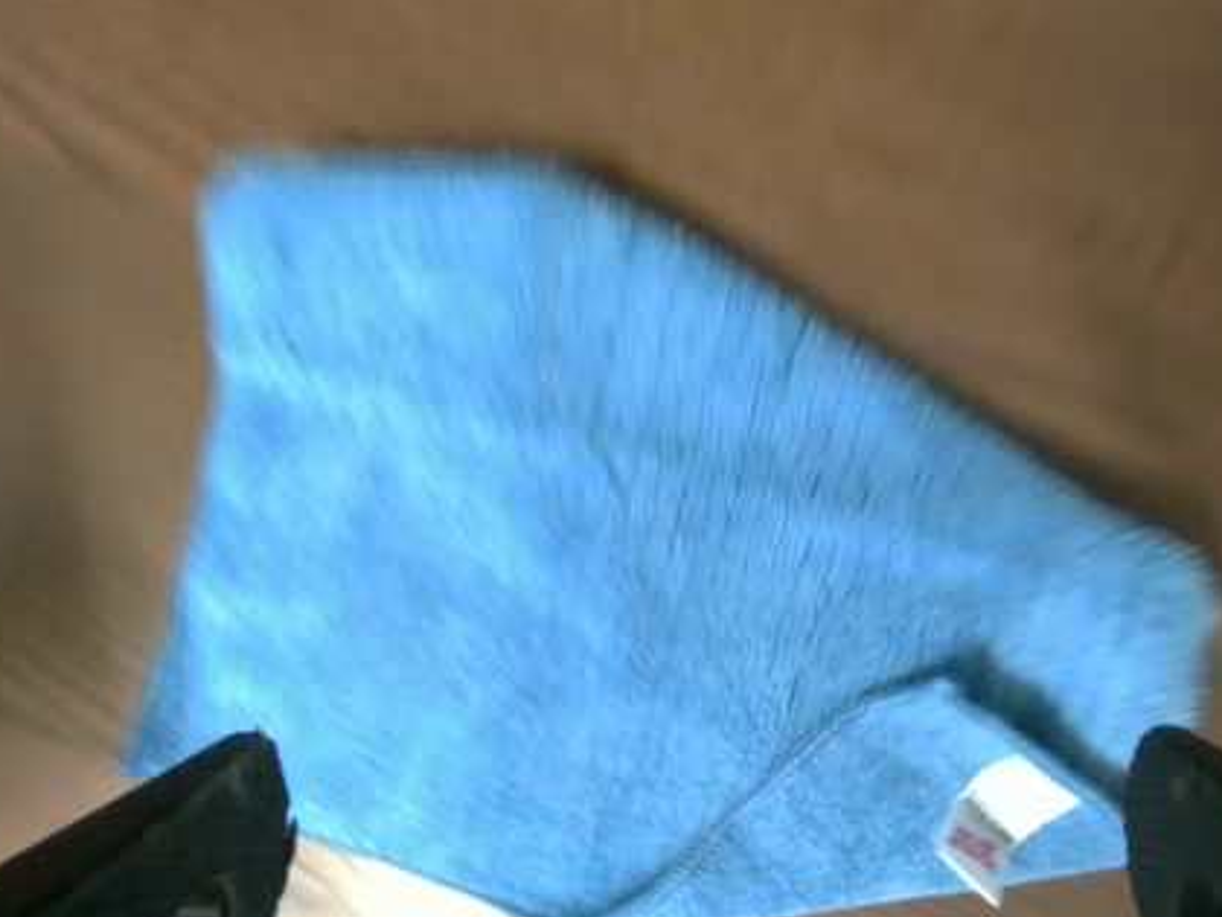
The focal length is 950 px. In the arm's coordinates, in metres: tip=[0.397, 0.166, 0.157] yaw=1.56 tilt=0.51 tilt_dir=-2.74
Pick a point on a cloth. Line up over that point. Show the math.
Cloth: at (638, 595)
Going straight down, the gripper lands at: (829, 605)
Gap right in the picture ≈ -0.056 m
Gap up in the picture ≈ 0.000 m
Picture right, in the arm's axes = (cos(yaw), sin(yaw)) = (cos(1.56), sin(1.56)) = (0.011, 1.000)
Picture up, in the arm's axes = (-sin(yaw), cos(yaw)) = (-1.000, 0.011)
Move = gap right × picture right + gap up × picture up = -0.056 × (0.011, 1.000) + 0.000 × (-1.000, 0.011) = (-0.001, -0.056) m
New position = tip + move = (0.397, 0.166) + (-0.001, -0.056) = (0.396, 0.110) m
Length of the move = √((-0.001)² + (-0.056)²) = 0.056 m
Lined up already (within 0.02 m)? 0.056 ≥ 0.02, so no
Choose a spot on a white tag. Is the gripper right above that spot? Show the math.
White tag: at (1013, 799)
Going straight down, the gripper lands at: (829, 605)
Gap right in the picture ≈ 0.049 m
Gap up in the picture ≈ -0.050 m
Picture right, in the arm's axes = (cos(yaw), sin(yaw)) = (cos(1.56), sin(1.56)) = (0.011, 1.000)
Picture up, in the arm's axes = (-sin(yaw), cos(yaw)) = (-1.000, 0.011)
Move = gap right × picture right + gap up × picture up = 0.049 × (0.011, 1.000) + (-0.050) × (-1.000, 0.011) = (0.051, 0.048) m
New position = tip + move = (0.397, 0.166) + (0.051, 0.048) = (0.448, 0.214) m
Length of the move = √(0.051² + 0.048²) = 0.070 m
Lined up (within 0.02 m)? 0.070 ≥ 0.02, so no
